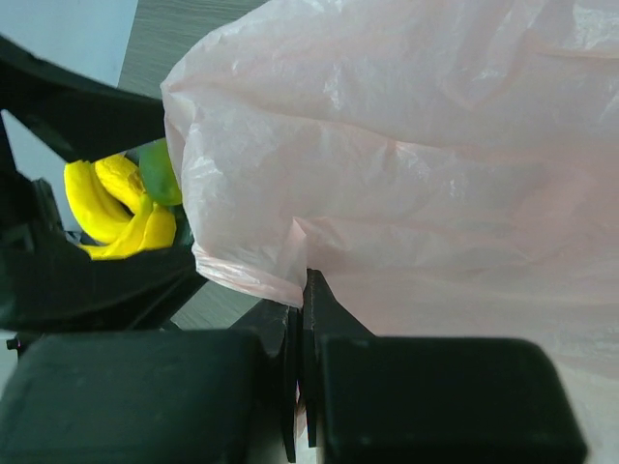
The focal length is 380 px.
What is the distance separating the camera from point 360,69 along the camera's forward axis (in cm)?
19.3

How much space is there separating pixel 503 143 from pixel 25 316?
23.4 centimetres

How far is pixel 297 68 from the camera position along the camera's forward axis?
0.187m

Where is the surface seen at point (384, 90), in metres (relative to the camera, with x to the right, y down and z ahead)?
(0.038, -0.073, 0.196)

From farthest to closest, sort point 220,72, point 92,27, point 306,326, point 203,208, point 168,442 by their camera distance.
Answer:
point 92,27
point 220,72
point 203,208
point 306,326
point 168,442

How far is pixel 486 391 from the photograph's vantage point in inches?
1.25

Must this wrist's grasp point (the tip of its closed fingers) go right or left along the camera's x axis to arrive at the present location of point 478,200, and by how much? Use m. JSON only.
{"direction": "right", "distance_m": 0.097}

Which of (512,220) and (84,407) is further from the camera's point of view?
(512,220)

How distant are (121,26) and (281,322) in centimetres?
70.0

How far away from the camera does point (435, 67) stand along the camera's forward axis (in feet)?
0.665

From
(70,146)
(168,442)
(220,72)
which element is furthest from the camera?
(70,146)

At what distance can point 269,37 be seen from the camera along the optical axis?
18.6 cm

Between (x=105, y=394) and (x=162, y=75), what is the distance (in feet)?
1.906

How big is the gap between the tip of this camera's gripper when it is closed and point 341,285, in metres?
0.030

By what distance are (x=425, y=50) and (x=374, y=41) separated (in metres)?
0.028

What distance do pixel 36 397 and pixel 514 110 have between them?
9.61 inches

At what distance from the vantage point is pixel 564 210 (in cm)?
22.4

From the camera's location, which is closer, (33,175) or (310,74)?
(310,74)

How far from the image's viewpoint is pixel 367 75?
0.194m

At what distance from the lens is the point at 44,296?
116 millimetres

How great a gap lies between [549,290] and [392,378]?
0.245 meters

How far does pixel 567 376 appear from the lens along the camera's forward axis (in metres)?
0.234

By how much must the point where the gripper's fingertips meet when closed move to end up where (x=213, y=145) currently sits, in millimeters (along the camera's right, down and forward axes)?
(-38, -54, 9)

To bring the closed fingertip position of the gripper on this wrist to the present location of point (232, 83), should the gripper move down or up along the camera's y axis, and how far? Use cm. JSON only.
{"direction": "up", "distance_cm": 8.8}

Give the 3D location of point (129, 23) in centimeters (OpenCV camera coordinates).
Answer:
(-28.9, -33.0, 59.4)

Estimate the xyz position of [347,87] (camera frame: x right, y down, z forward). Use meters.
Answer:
(0.019, -0.073, 0.192)
